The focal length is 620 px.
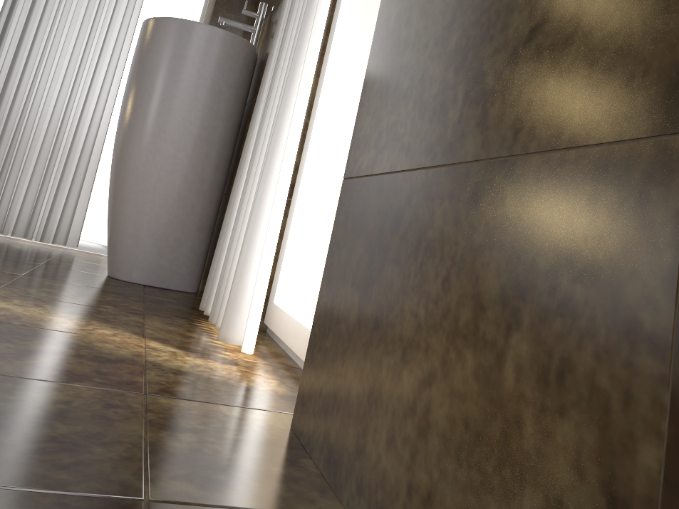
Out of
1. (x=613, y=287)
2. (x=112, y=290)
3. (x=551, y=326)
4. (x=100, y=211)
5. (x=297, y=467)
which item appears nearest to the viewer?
(x=613, y=287)

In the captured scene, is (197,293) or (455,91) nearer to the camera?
(455,91)

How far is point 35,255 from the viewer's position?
2.33 m

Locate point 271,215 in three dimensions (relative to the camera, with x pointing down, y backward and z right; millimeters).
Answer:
(-77, -1237, -134)

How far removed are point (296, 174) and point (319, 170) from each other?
0.07 metres

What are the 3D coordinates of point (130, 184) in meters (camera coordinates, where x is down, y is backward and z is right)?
(-0.23, -2.06, -0.70)

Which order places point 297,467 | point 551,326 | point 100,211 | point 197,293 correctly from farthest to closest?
point 100,211
point 197,293
point 297,467
point 551,326

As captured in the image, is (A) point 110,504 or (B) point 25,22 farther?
(B) point 25,22

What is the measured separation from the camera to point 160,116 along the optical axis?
2.01 meters

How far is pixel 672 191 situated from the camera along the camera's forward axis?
1.12ft

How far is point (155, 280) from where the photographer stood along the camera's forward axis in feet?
7.05

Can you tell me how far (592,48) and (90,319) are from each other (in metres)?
1.23

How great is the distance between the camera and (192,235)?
84.4 inches

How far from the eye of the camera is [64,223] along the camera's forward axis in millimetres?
2663

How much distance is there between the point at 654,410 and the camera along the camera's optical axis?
1.12 feet

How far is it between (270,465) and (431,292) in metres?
0.31

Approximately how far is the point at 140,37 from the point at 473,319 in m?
1.96

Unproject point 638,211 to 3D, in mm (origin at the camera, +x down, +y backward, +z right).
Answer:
(-25, -364, 176)

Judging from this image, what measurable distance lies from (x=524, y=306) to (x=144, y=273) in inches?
72.7

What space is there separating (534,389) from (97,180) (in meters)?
5.11

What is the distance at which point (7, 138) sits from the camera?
2579 millimetres

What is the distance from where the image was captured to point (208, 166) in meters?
2.10

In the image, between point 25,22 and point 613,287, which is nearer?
point 613,287
